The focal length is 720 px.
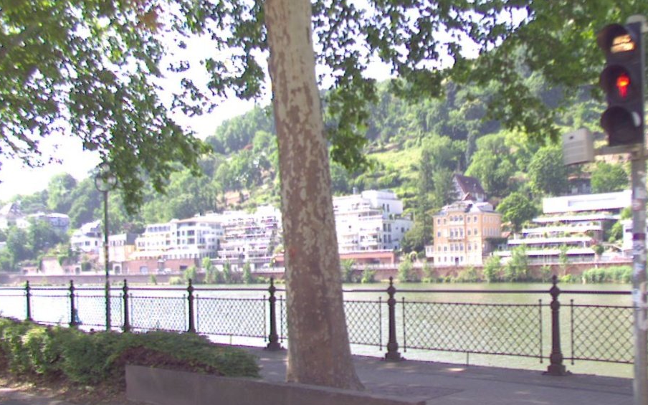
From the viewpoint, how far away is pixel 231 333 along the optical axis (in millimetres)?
13894

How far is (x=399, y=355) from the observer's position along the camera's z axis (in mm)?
11020

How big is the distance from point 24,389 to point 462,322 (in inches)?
259

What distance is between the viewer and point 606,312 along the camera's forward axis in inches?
348

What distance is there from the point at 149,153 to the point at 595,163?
14125 mm

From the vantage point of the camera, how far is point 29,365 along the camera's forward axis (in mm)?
10566

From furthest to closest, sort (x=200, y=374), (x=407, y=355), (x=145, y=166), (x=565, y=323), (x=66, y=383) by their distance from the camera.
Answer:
(x=145, y=166) > (x=407, y=355) > (x=66, y=383) > (x=565, y=323) > (x=200, y=374)

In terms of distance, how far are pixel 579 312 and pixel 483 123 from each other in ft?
11.7

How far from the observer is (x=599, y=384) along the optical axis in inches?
341

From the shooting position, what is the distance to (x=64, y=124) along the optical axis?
21.0m

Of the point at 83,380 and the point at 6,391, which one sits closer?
the point at 83,380

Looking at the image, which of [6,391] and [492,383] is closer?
[492,383]

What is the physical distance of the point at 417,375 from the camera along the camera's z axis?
9.99m

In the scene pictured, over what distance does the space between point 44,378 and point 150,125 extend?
38.1ft

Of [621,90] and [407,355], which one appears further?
[407,355]

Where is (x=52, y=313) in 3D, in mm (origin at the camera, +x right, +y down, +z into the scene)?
(-7079, 2848, 18776)

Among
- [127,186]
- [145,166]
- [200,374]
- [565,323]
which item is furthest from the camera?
[127,186]

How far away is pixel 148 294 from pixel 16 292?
680 cm

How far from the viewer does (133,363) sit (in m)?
8.92

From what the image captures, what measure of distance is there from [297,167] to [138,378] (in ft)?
10.4

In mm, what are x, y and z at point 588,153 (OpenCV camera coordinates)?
(1871, -329, 5027)

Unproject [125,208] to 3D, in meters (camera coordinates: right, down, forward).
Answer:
(-5.18, 0.17, 18.97)

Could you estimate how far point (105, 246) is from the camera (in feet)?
53.0
